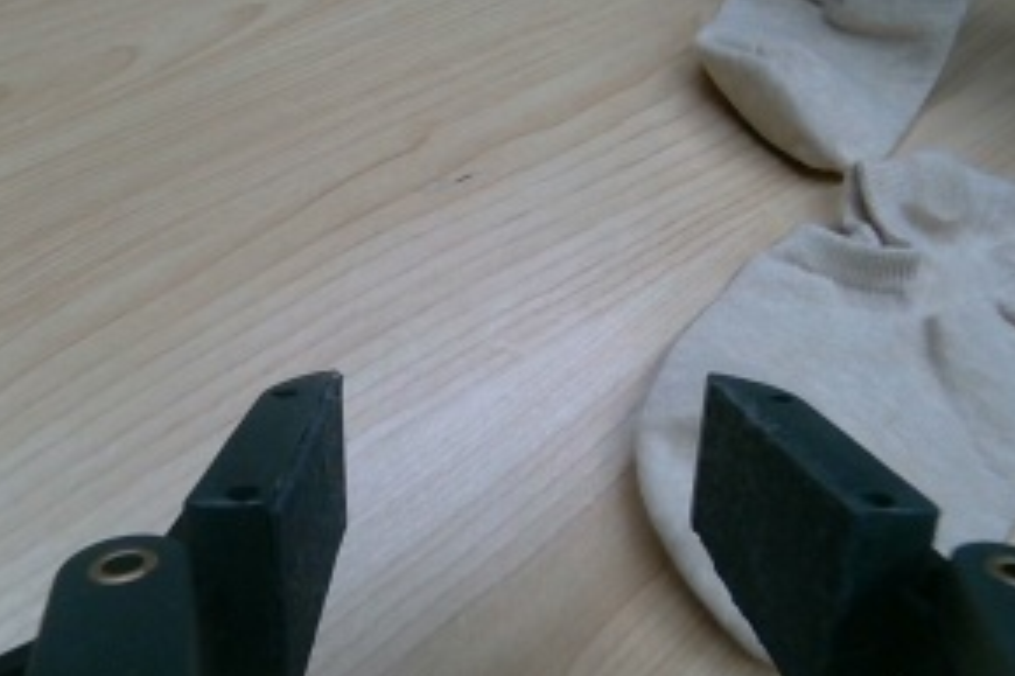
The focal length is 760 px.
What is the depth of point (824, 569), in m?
0.074
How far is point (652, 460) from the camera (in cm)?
16.7
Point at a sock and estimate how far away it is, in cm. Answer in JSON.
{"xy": [925, 313], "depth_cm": 20.7}
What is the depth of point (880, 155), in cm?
24.2
